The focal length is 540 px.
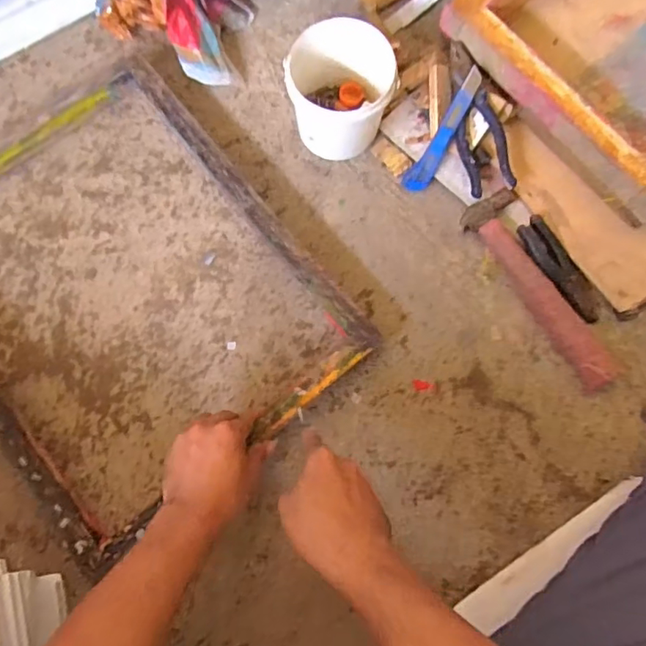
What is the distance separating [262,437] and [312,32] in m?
0.46

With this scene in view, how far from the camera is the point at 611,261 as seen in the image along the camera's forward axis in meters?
0.67

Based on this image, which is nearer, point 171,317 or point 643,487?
point 643,487

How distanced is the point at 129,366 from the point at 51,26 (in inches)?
18.07

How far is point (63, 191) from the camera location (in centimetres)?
67.3

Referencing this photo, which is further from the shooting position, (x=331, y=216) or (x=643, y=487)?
(x=331, y=216)

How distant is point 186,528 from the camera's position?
1.532 feet

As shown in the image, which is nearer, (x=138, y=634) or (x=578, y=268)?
(x=138, y=634)

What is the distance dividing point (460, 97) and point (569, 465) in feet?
1.50

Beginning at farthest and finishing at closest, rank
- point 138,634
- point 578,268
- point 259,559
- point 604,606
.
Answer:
point 578,268, point 259,559, point 604,606, point 138,634

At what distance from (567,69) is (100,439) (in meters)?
0.75

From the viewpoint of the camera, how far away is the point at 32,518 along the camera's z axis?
1.955 ft

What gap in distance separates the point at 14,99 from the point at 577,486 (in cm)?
84.2

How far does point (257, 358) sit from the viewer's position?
25.56 inches

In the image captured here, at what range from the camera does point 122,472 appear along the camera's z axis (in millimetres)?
611

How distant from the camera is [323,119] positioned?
63.7 cm

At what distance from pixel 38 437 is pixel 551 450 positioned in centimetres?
58.8

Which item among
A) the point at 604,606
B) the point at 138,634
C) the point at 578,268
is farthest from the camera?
the point at 578,268

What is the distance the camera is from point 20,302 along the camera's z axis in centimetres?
64.7

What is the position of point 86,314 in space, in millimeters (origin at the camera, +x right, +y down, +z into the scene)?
(-284, -10, 649)

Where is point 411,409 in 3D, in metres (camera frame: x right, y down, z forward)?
(0.104, 0.101, 0.637)

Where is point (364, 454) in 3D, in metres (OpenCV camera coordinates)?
(0.047, 0.152, 0.626)

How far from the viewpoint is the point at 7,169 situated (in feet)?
2.21
